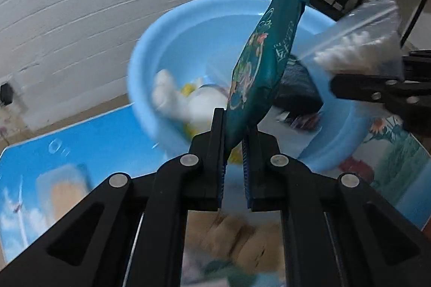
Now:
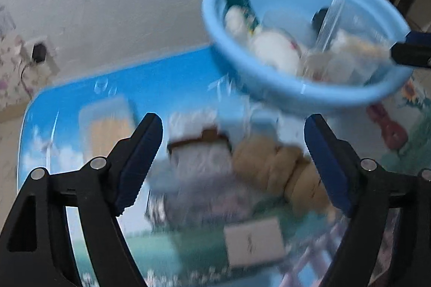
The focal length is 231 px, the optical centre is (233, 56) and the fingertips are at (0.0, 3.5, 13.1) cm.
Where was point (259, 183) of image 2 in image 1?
[205, 250]
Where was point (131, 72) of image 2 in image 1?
[83, 128]
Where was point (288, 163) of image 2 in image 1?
[230, 236]
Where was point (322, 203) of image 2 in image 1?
[271, 267]
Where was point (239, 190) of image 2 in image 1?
[189, 254]
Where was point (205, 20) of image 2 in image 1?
[130, 93]
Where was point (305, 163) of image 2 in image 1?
[248, 233]
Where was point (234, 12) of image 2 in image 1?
[161, 79]
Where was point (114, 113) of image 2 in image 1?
[67, 180]
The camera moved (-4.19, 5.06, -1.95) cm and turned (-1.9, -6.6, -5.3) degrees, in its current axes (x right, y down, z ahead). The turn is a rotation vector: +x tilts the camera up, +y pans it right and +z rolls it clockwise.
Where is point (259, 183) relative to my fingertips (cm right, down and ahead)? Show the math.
In image 1: (205, 250)
Lens distortion: too large to triangulate
Depth ≈ 16.8 cm
Right of the camera ≈ 2.2 cm
Down from the camera ≈ 10.5 cm
Offset = (right, down, depth) − fingertips = (2.2, 10.5, 16.8) − (0.0, 3.5, 13.1) = (2.2, 7.0, 3.7) cm
Would closing now pinch that exact spot? no
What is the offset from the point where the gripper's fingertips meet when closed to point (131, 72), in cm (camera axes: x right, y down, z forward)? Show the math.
In image 1: (83, 128)
Lens distortion: too large to triangulate
Depth ≈ 28.6 cm
Right of the camera ≈ -13.5 cm
Down from the camera ≈ 2.2 cm
Offset = (right, down, depth) − fingertips = (-13.5, 2.2, 28.6) − (0.0, 3.5, 13.1) = (-13.5, -1.3, 15.5) cm
Would closing now pinch that exact spot? no
